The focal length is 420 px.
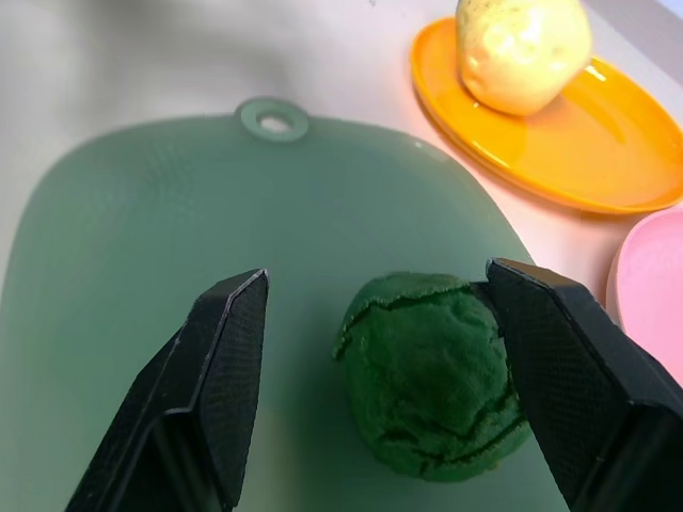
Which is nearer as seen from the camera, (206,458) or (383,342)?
(206,458)

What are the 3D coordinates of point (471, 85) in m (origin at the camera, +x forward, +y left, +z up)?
(0.267, -0.086, 0.106)

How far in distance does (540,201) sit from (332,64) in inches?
6.21

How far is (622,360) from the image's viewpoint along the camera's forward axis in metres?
0.06

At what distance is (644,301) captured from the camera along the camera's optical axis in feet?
0.66

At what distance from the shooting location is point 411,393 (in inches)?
3.98

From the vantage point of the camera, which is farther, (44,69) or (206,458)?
(44,69)

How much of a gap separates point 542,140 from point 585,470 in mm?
251

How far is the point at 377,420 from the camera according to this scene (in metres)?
0.11

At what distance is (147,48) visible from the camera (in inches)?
9.56

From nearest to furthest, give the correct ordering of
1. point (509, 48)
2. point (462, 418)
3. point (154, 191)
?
1. point (462, 418)
2. point (154, 191)
3. point (509, 48)

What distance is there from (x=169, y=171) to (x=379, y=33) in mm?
213

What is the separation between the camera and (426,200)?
217 mm

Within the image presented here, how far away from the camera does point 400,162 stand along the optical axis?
0.758 ft

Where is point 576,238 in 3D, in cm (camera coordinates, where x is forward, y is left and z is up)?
(22.6, -12.9, 0.8)

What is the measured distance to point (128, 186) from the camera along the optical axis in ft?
0.58

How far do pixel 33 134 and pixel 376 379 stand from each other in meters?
0.18

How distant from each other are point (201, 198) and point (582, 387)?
6.13 inches

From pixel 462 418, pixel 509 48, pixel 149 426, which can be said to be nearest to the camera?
pixel 149 426

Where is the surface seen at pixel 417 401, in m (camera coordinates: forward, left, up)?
(0.100, -0.019, -0.035)

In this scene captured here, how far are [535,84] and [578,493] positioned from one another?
9.42 inches

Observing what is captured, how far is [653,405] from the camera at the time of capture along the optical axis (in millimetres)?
56

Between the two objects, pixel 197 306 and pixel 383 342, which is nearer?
pixel 197 306
